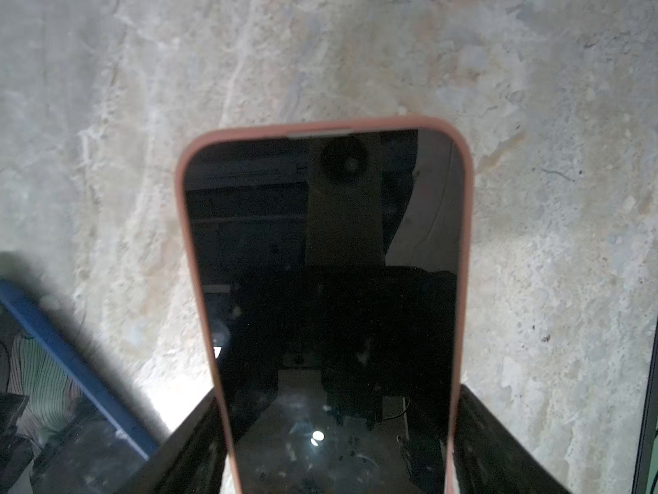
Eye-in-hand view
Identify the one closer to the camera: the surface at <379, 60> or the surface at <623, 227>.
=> the surface at <379, 60>
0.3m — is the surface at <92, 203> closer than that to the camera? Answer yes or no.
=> yes
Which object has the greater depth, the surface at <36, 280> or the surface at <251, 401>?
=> the surface at <36, 280>
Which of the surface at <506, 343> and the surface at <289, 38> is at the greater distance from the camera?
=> the surface at <506, 343>
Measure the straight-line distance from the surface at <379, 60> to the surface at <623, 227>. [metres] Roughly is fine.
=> roughly 0.15m
